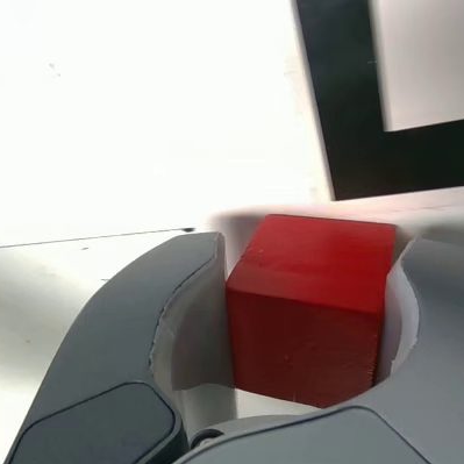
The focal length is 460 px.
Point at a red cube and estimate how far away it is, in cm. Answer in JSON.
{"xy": [311, 308], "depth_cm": 11.1}
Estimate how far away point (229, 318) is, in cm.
12.2
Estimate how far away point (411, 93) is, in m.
0.112
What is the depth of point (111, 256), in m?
0.185
